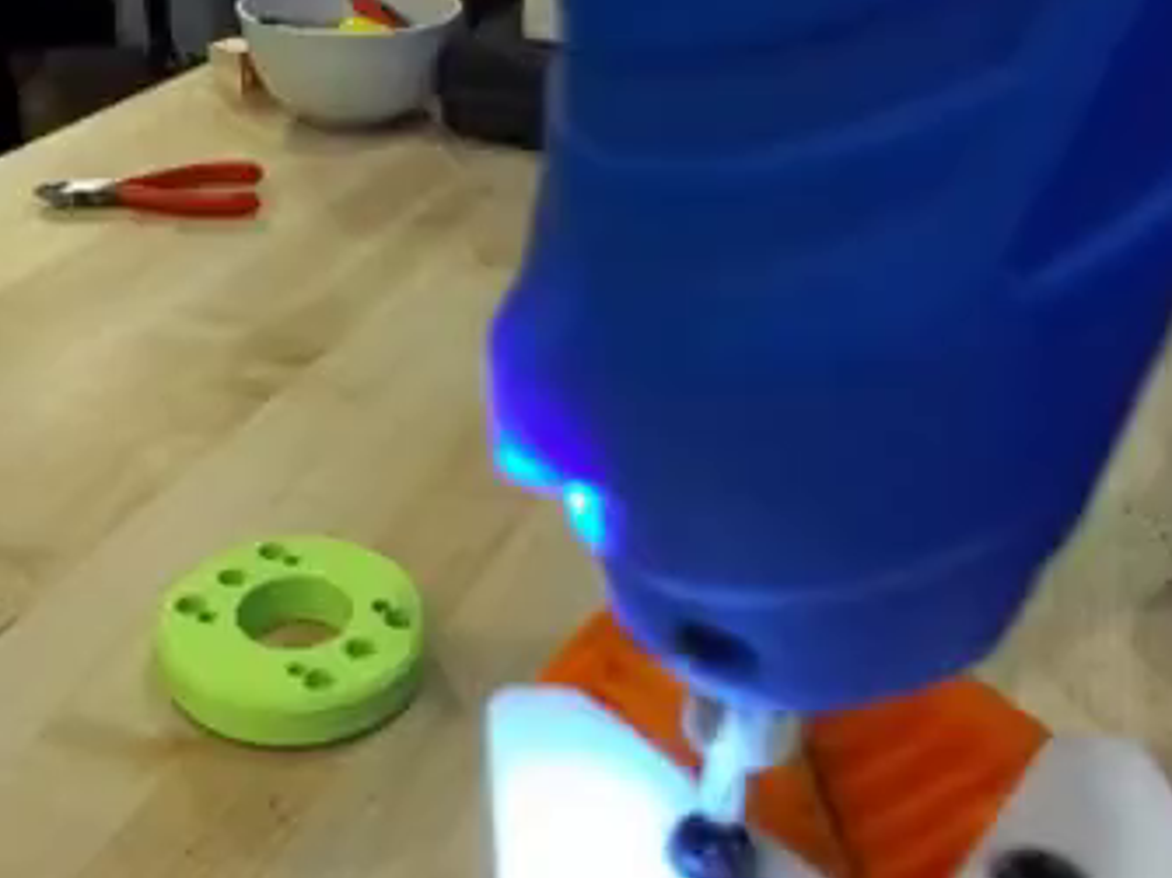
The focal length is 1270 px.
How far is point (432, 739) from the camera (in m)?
0.400
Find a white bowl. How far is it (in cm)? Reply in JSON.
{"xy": [348, 78], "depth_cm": 82.5}
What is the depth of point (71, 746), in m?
0.397
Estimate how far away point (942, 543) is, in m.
0.086
